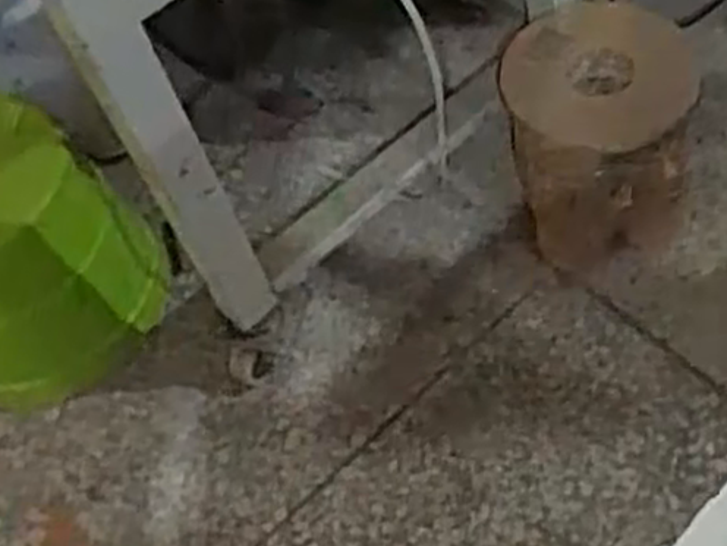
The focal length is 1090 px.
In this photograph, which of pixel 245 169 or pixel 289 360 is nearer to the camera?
pixel 289 360

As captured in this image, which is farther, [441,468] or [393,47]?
[393,47]

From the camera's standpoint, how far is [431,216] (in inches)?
57.30

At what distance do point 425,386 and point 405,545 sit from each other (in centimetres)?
19.6

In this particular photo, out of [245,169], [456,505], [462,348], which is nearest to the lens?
[456,505]

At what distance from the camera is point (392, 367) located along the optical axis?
1341 mm

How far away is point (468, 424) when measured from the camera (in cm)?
127.0

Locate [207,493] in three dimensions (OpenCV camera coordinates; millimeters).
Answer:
(-174, 251, 1294)

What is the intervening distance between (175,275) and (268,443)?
313mm

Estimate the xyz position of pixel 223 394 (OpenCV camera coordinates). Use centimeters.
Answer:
(-16.6, 14.6, 136.9)

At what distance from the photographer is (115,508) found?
1312mm

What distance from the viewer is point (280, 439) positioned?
1312mm

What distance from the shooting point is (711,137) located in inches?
57.42

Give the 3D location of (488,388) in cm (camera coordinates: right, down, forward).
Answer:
(14.9, 13.7, 129.2)

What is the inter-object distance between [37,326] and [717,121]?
3.062 ft

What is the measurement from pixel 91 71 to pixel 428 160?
0.474 meters

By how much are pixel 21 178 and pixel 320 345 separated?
0.395m

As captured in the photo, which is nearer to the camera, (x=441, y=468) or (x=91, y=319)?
(x=441, y=468)

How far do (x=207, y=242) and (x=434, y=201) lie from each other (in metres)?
0.355

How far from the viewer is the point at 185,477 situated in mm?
1312

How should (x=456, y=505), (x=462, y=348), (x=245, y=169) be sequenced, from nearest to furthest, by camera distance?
1. (x=456, y=505)
2. (x=462, y=348)
3. (x=245, y=169)

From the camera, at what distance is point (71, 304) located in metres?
1.416

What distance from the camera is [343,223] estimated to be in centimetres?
133.5
